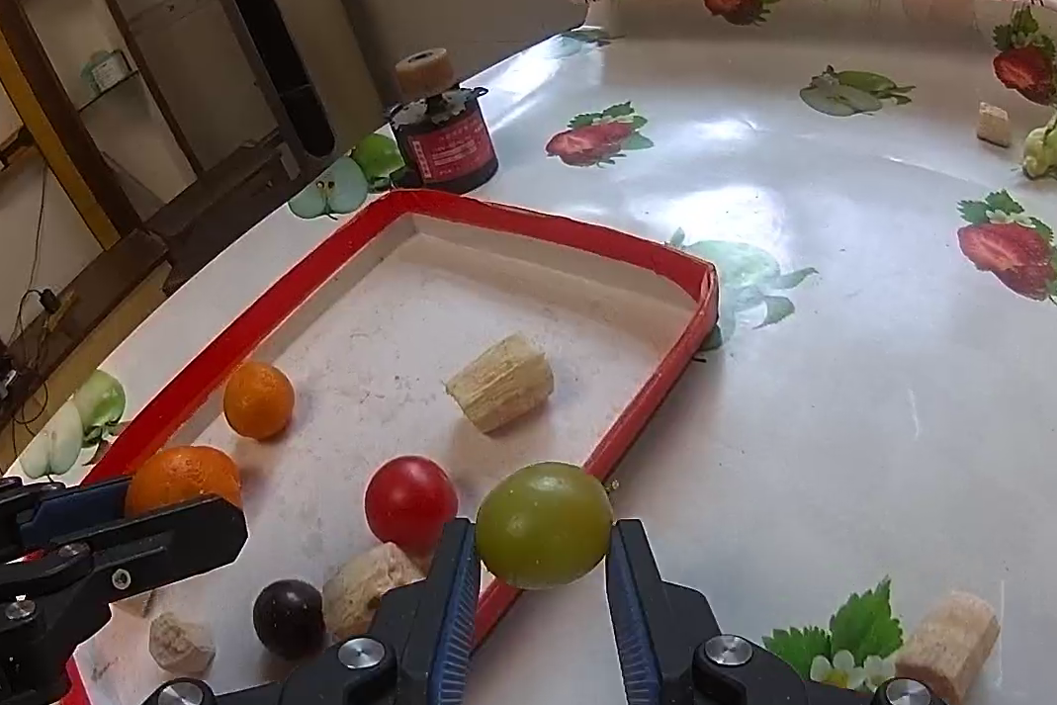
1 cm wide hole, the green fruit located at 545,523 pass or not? no
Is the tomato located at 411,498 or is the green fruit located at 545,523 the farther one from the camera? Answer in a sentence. It's the tomato.
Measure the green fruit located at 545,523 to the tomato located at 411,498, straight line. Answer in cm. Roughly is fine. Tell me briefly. Roughly 9 cm.
